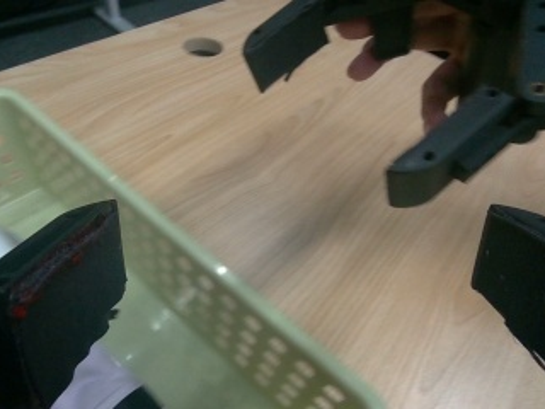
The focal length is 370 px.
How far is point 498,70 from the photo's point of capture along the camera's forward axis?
0.428ft

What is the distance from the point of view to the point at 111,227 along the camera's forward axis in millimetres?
80

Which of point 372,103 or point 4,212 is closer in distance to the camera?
point 4,212

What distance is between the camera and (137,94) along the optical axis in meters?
0.383

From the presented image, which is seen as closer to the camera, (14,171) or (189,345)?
(189,345)

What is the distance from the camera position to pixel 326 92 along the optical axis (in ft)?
1.411

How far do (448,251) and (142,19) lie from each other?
1.878 metres

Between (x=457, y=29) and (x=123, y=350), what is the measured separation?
0.244m

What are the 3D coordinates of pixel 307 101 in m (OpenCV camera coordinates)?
(0.039, -0.115, 0.413)

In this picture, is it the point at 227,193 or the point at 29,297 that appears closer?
the point at 29,297

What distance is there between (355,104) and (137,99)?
0.780ft

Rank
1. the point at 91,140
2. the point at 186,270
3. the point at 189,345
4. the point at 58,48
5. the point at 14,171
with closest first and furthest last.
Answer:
the point at 186,270
the point at 189,345
the point at 14,171
the point at 91,140
the point at 58,48

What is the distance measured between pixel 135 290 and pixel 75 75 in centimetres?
27.5

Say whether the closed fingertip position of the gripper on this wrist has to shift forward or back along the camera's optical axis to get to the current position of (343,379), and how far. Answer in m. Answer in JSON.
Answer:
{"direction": "forward", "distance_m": 0.032}

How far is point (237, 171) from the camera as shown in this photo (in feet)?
1.077

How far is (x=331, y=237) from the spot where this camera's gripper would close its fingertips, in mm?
186

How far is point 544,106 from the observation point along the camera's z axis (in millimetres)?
104

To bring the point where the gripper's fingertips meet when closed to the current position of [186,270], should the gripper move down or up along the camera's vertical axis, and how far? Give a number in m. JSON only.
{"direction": "down", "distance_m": 0.026}

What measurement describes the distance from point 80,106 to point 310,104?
0.237 meters

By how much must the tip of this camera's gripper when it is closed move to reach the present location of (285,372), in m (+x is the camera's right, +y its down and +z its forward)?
(-0.001, 0.072, 0.060)

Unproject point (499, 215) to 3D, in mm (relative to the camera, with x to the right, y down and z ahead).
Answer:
(50, 2, 82)

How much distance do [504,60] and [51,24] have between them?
197.8 centimetres

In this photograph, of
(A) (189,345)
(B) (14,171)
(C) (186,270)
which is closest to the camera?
(C) (186,270)

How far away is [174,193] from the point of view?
302mm

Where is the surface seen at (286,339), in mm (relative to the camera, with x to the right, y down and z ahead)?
(6, 57, 156)

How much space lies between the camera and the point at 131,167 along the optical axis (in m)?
0.314

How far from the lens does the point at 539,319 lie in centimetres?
7.3
